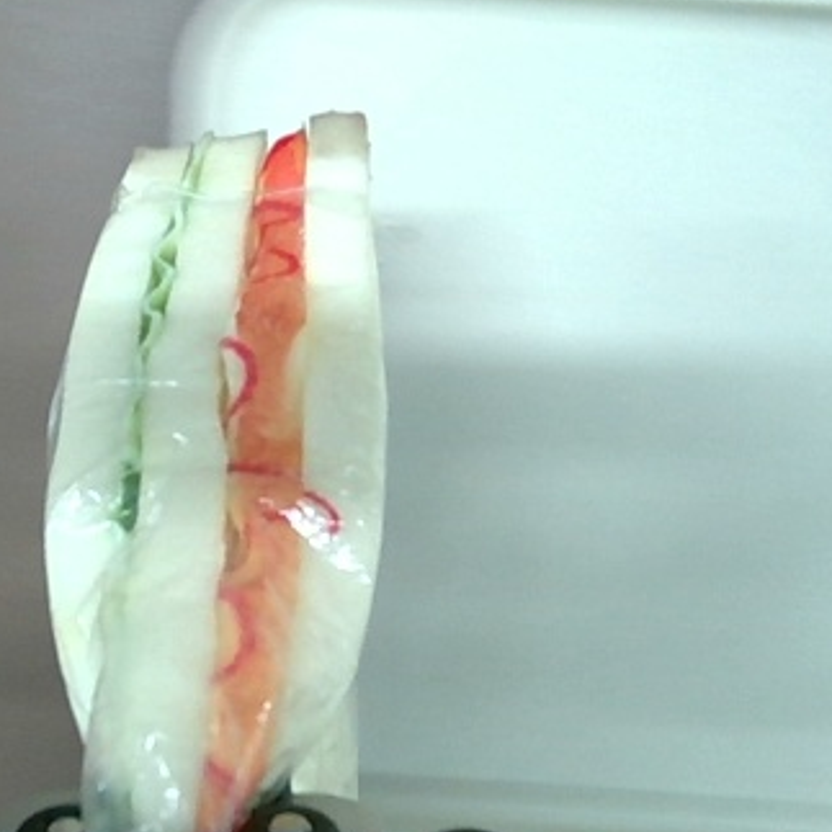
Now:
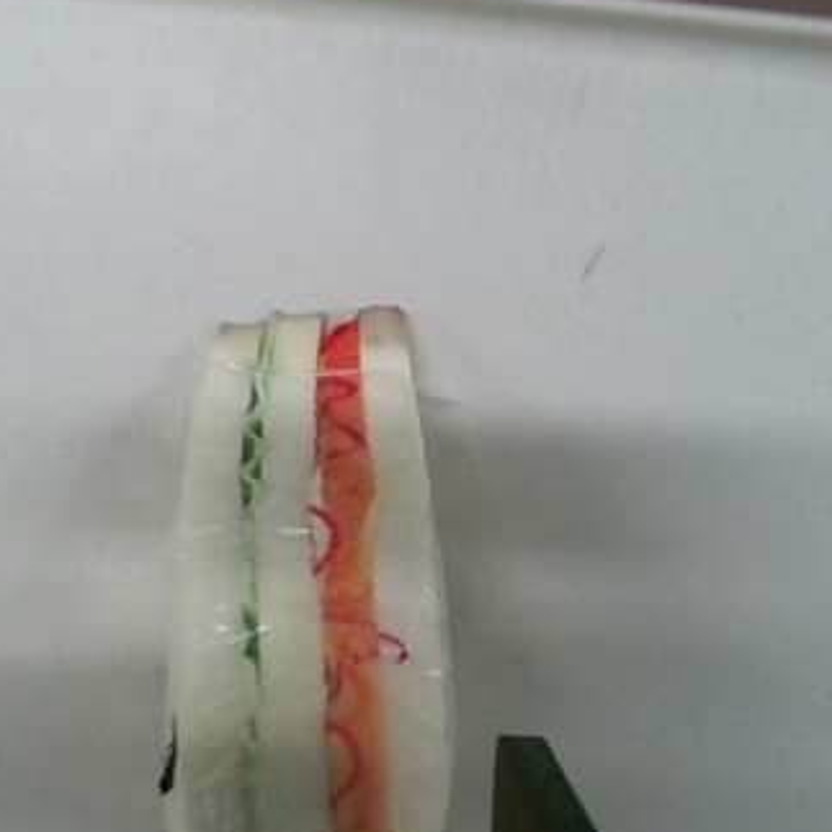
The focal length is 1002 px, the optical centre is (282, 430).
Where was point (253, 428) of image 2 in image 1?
moved
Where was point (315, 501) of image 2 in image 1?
moved
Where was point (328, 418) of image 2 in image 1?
moved
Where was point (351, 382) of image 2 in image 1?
moved
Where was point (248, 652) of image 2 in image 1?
moved
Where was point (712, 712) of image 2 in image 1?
out of view
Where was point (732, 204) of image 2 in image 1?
out of view
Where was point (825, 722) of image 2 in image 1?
out of view
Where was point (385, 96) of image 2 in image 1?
out of view
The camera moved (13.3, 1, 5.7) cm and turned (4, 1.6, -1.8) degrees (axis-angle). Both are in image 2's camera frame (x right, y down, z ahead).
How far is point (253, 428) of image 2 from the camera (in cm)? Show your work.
Same point in image 1: it moved, so can't triangulate
Depth: about 18.8 cm
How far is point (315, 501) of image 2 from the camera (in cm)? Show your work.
Same point in image 1: it moved, so can't triangulate
Depth: about 18.0 cm
